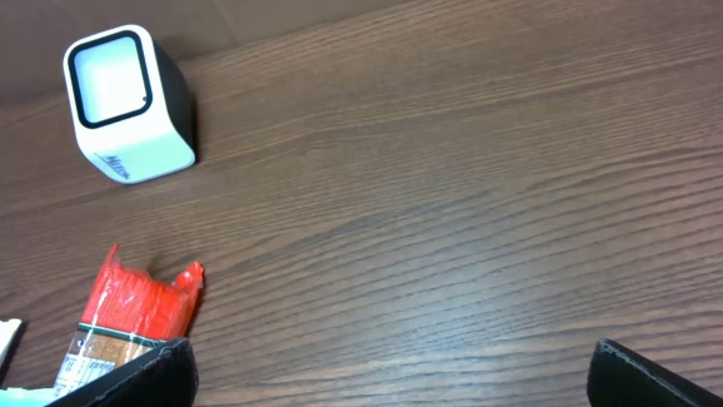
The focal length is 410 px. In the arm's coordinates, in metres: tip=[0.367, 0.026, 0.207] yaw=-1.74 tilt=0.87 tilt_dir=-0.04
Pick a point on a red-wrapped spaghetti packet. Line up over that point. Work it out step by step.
Red-wrapped spaghetti packet: at (139, 308)
Where the gripper would land: (435, 386)
Gap right in the picture ≈ -0.218 m
Gap up in the picture ≈ 0.052 m
Picture right, in the arm's axes = (cos(yaw), sin(yaw)) = (cos(-1.74), sin(-1.74)) = (-0.168, -0.986)
Picture up, in the arm's axes = (-sin(yaw), cos(yaw)) = (0.986, -0.168)
Move = gap right · picture right + gap up · picture up = -0.218 · (-0.168, -0.986) + 0.052 · (0.986, -0.168) = (0.088, 0.206) m
Target = tip + move = (0.367, 0.026) + (0.088, 0.206) = (0.455, 0.232) m
Length of the move = √(0.088² + 0.206²) = 0.224 m
Lined up already (within 0.02 m)? 0.224 ≥ 0.02, so no
